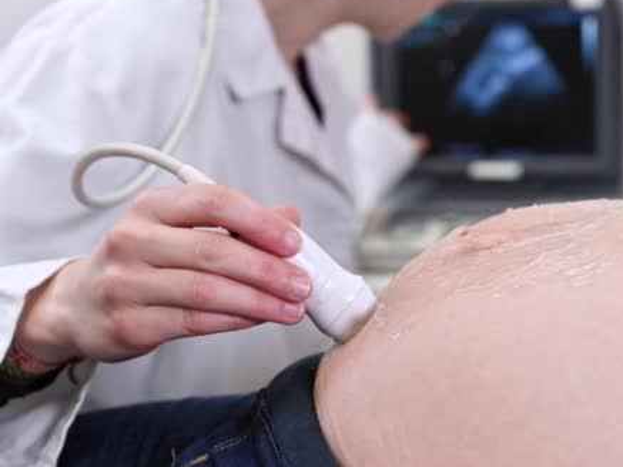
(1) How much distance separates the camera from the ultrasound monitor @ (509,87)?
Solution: About 187 cm.
